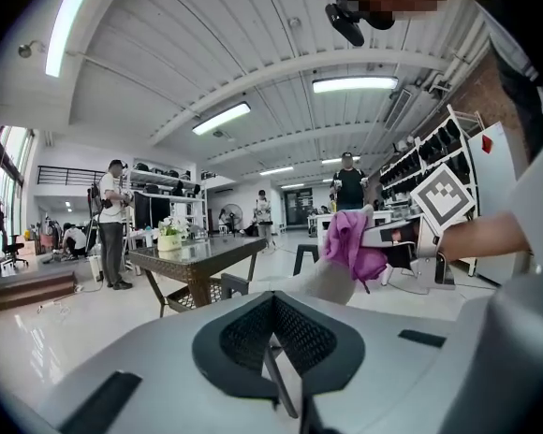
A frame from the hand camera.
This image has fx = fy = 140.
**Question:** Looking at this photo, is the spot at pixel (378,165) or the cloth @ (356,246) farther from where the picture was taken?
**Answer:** The spot at pixel (378,165)

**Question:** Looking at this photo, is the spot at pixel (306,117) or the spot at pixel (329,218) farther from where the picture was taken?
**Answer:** The spot at pixel (306,117)

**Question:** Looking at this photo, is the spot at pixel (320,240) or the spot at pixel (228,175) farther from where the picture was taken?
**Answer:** The spot at pixel (228,175)

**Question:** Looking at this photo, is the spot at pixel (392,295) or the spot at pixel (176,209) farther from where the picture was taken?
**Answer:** The spot at pixel (176,209)

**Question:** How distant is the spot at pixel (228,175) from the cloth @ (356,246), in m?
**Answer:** 5.5 metres

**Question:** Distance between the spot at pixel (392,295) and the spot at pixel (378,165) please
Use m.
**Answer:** 5.5 metres

